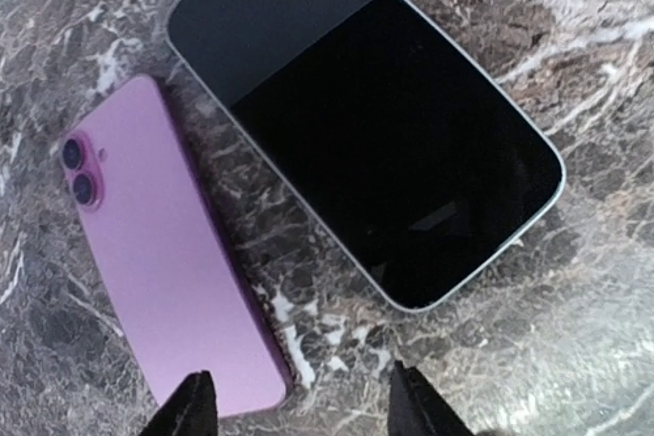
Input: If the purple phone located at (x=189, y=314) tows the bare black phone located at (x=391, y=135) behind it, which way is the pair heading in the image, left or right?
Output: left
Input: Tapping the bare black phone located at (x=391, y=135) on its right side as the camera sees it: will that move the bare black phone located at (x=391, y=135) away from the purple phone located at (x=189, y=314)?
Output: no
